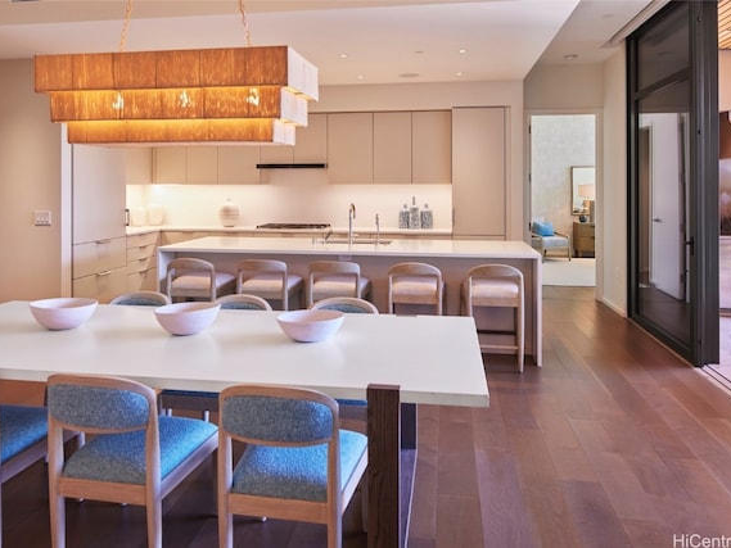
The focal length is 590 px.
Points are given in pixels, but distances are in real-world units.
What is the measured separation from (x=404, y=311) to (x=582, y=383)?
52.9 inches

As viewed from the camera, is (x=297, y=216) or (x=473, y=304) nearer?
(x=473, y=304)

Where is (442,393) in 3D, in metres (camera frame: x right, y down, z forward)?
(0.20, 0.31, 1.51)

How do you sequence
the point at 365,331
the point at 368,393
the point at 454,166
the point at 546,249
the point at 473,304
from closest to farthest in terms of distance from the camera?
the point at 368,393
the point at 365,331
the point at 473,304
the point at 454,166
the point at 546,249

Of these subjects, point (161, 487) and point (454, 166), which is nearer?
point (161, 487)

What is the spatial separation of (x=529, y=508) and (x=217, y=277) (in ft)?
9.33

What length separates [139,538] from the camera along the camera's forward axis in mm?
2030

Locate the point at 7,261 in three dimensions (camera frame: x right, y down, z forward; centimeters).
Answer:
(-305, -11, 505)

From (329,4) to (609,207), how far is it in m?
3.96

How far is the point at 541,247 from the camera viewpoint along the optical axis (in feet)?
33.1

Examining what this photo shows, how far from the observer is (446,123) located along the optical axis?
644cm

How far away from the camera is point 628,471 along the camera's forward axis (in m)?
2.50

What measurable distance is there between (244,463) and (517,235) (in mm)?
5113

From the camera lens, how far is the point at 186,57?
2534 mm

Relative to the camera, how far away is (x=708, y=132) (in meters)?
3.98

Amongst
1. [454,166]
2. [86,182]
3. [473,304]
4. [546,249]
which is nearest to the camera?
[473,304]

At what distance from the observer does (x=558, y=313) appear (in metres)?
5.98

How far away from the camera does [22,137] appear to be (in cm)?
496

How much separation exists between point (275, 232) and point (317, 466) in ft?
16.7

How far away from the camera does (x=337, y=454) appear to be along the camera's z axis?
152cm

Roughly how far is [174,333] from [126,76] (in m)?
1.22

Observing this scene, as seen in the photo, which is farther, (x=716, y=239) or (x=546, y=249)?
(x=546, y=249)

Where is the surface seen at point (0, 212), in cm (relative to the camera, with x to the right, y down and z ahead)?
(-309, -52, 503)
